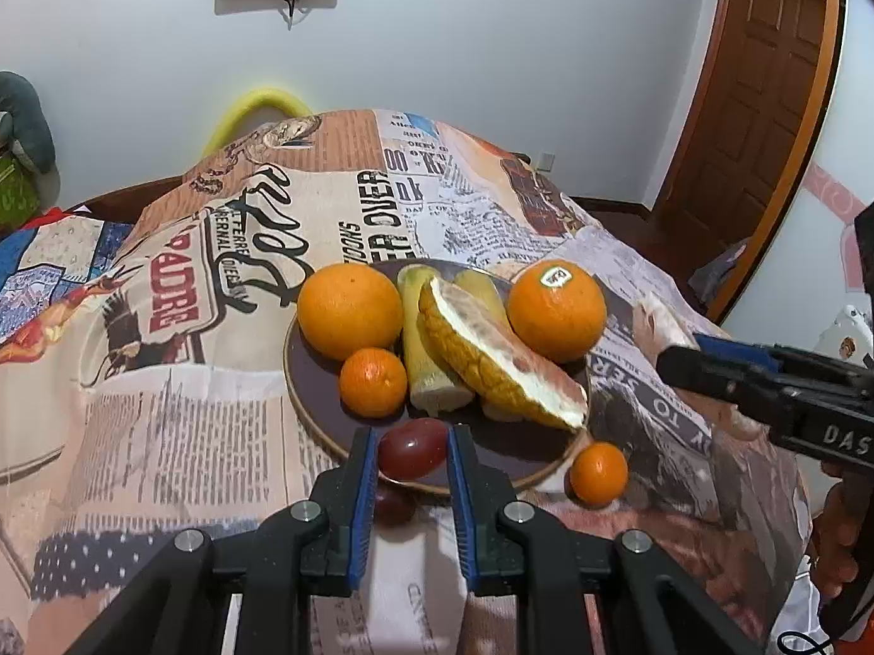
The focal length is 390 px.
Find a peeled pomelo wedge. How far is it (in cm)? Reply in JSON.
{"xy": [493, 361], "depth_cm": 17.9}
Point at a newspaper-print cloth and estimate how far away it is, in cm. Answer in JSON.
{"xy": [100, 452], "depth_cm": 16.0}
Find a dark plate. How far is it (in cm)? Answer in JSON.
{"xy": [527, 452], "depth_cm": 20.3}
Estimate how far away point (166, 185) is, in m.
0.664
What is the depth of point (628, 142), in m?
1.697
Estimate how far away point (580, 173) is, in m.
1.785
